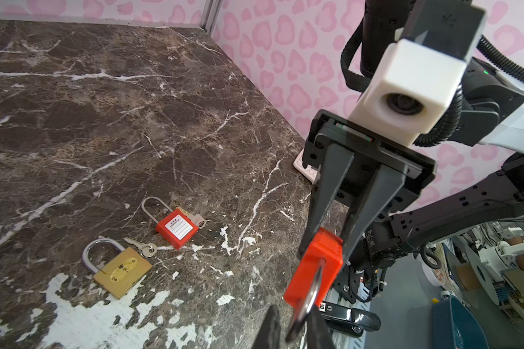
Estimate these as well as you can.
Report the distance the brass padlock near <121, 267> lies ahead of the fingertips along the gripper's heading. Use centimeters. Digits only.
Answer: 14.3
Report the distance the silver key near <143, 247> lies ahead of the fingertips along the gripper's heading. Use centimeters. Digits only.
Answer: 18.2
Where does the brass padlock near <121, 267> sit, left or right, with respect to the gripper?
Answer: left
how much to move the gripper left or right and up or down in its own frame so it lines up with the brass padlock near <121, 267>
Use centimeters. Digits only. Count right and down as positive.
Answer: (-20.8, 11.1)
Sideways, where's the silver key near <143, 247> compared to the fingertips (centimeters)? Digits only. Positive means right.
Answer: -20.5
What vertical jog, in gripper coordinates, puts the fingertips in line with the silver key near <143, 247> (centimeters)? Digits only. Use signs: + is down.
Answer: 11.4
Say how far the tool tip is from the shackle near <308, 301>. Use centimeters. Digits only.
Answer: 1.1
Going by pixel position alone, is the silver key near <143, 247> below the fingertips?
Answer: no
